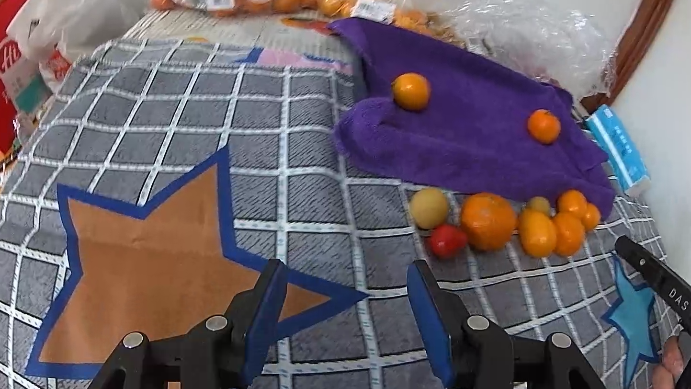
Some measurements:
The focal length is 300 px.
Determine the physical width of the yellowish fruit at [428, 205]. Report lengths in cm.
About 2.5 cm across.
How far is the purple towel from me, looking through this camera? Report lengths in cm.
Maybe 18.2 cm.
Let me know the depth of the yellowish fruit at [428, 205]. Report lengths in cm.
Depth: 17.5 cm.
